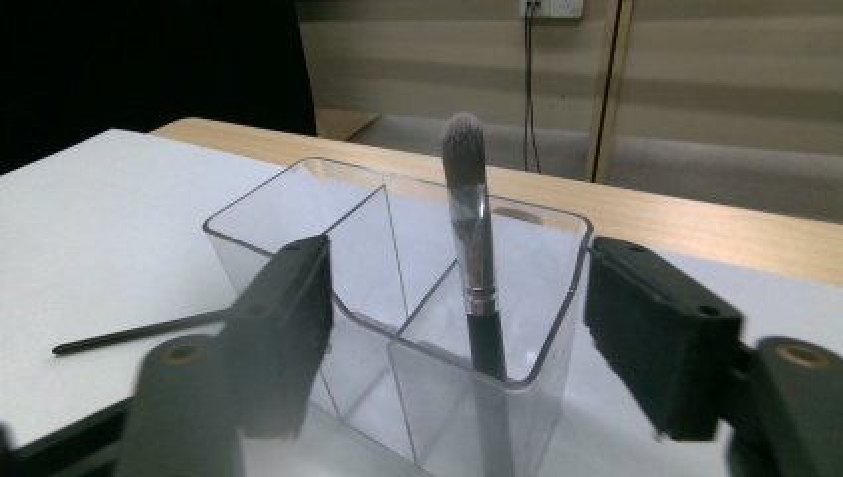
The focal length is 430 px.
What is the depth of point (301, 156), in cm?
48.4
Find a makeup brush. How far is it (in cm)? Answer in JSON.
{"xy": [464, 148], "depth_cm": 14.8}
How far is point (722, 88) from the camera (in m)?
1.101
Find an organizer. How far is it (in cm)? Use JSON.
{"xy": [466, 422], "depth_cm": 13.1}
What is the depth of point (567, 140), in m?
1.406
